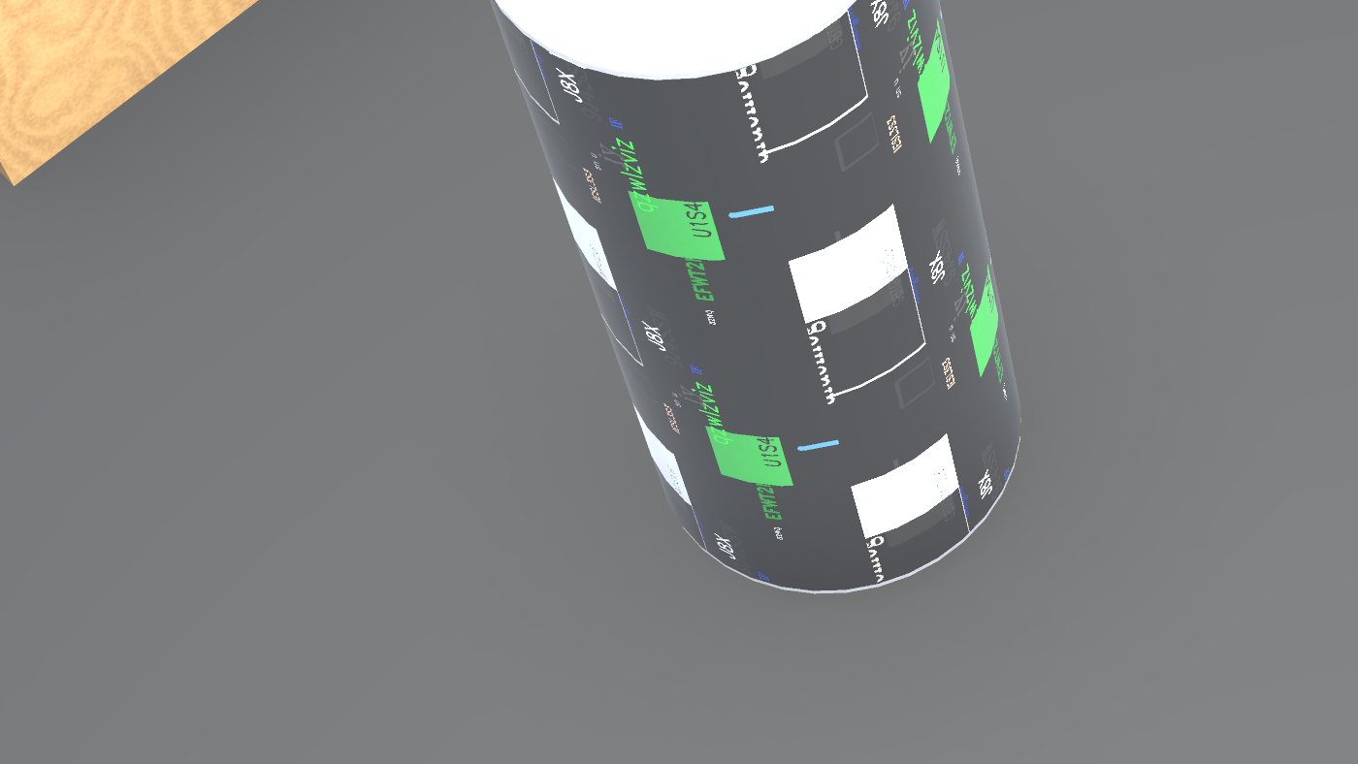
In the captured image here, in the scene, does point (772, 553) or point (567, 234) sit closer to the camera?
point (772, 553)

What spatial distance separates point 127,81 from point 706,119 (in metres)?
0.19

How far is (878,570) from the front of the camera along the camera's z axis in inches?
22.58

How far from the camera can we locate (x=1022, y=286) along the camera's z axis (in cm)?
60.4

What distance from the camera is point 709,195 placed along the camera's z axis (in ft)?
1.62

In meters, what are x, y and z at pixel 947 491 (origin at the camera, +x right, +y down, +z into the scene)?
(0.037, 0.015, 0.566)

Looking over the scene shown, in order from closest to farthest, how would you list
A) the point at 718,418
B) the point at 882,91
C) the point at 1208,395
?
the point at 882,91
the point at 718,418
the point at 1208,395

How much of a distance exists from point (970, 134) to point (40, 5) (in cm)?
14.3

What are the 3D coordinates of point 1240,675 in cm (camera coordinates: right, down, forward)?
(7.7, 4.0, 56.5)

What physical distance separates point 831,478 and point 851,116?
0.250 feet

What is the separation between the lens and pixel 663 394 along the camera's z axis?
544mm

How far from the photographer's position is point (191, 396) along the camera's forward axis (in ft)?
2.03

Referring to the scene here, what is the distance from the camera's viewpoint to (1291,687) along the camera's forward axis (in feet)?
1.85

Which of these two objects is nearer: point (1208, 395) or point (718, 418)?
point (718, 418)

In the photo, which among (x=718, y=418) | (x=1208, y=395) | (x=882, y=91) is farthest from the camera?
(x=1208, y=395)

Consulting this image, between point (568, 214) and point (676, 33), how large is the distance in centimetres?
5.7

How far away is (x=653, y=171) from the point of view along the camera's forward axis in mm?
491

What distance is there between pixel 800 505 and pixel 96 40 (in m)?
0.15

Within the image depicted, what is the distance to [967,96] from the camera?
0.62m

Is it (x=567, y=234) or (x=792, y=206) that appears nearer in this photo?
(x=792, y=206)

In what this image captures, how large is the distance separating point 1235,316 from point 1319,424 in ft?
0.07

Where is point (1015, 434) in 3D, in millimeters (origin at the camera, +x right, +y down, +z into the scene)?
(48, 7, 581)

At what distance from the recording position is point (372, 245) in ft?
2.06
